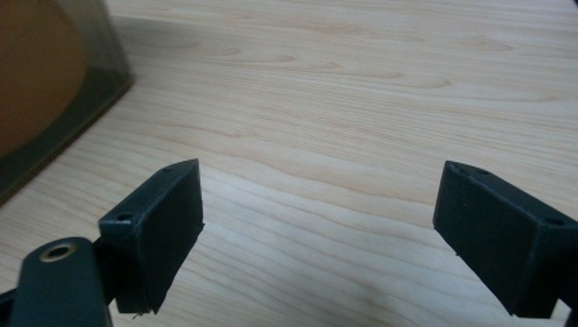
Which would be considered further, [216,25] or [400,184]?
[216,25]

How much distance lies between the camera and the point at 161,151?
0.18 metres

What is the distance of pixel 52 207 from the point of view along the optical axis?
0.512 feet

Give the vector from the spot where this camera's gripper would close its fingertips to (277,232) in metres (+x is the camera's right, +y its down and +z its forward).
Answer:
(-0.014, 0.026, 0.029)

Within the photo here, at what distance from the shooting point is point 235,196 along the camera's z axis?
0.15 m

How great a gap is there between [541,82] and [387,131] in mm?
124

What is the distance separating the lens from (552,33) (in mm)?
247

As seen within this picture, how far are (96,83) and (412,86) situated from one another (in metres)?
0.22

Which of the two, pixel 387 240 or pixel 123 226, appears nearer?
pixel 123 226

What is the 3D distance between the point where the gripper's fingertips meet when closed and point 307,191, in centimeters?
4.4

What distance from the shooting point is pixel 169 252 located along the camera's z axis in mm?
74

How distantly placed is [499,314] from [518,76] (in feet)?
0.57

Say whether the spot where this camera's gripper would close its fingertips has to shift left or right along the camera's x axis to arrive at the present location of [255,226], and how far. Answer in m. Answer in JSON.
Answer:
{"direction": "left", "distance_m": 0.025}

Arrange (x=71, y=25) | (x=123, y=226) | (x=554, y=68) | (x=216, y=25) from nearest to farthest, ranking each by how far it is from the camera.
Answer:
(x=123, y=226)
(x=71, y=25)
(x=554, y=68)
(x=216, y=25)

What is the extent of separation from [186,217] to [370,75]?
182 millimetres

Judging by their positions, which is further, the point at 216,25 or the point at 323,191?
the point at 216,25

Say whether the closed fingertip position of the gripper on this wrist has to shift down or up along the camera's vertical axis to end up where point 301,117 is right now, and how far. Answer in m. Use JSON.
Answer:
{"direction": "up", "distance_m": 0.036}

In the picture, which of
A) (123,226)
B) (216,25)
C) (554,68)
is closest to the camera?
(123,226)

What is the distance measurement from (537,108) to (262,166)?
7.07 inches

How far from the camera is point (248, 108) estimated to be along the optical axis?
202 millimetres

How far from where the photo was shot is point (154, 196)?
7.1cm

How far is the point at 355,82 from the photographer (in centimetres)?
21.5

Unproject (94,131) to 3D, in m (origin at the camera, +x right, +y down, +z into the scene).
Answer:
(-0.128, -0.021, 0.194)

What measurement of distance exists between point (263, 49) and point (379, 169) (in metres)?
0.15

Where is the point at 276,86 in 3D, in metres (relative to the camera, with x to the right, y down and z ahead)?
(-0.009, -0.056, 0.216)

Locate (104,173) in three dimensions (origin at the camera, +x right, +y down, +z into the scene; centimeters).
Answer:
(-10.6, 0.6, 17.0)

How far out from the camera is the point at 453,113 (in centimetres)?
18.8
